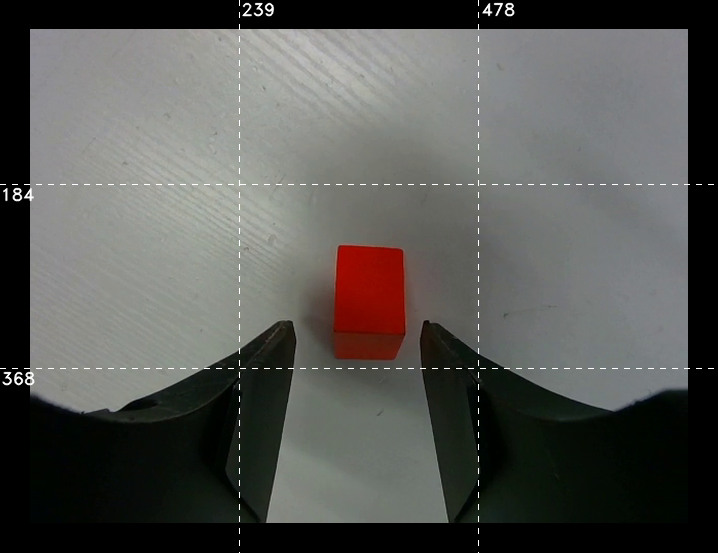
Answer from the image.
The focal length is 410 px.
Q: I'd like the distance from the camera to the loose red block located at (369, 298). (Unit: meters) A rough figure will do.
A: 0.14
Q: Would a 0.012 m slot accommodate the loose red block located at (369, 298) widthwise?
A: No.
